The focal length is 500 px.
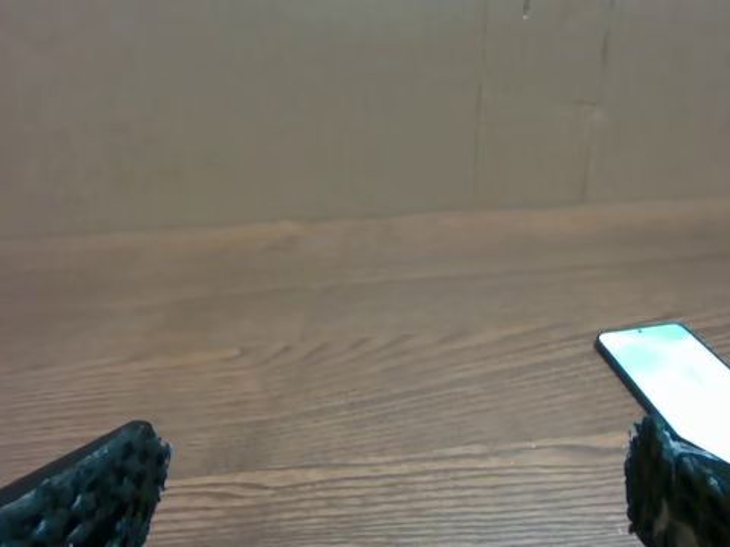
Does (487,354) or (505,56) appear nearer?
(487,354)

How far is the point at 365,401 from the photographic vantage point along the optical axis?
341 mm

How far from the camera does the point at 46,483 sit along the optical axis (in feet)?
0.232

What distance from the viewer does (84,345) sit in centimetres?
42.1

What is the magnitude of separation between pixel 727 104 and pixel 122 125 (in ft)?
2.354

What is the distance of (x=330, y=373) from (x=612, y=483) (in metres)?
0.199

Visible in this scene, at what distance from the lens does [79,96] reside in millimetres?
550

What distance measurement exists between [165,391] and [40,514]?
31.7 centimetres

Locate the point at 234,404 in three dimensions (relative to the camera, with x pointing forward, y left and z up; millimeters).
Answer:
(347, 89, -91)

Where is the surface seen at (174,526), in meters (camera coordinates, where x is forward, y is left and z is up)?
(0.270, 0.101, -0.135)

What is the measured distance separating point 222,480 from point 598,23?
0.577 meters

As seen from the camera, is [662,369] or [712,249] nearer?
[662,369]

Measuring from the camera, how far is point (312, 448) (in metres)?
0.309

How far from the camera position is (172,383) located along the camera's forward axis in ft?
1.218

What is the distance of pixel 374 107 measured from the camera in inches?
22.21

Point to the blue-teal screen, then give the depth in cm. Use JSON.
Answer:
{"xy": [706, 398], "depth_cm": 30.7}

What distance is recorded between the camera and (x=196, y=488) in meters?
0.290

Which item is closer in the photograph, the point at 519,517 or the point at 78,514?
the point at 78,514
